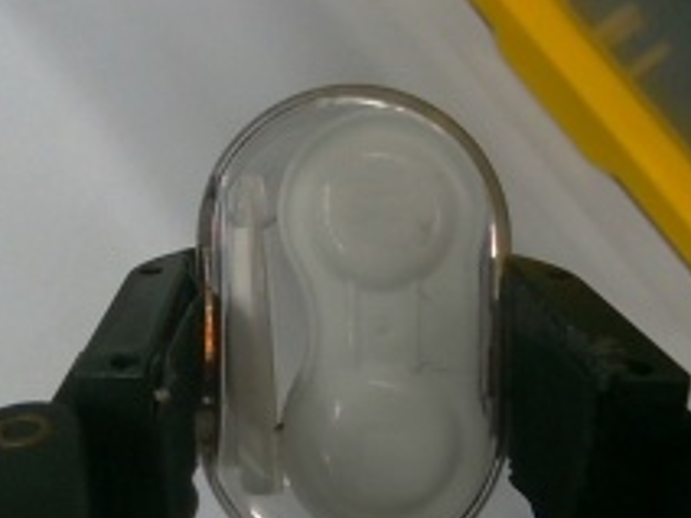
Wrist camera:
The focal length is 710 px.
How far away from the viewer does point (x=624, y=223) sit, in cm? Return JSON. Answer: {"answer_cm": 24.2}
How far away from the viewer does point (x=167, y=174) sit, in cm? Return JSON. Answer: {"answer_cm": 23.0}
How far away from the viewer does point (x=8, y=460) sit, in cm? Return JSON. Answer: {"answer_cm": 6.0}
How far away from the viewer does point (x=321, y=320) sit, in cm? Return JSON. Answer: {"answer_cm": 7.8}
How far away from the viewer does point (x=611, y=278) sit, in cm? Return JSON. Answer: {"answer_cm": 23.8}
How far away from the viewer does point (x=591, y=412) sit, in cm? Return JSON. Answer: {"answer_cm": 7.3}
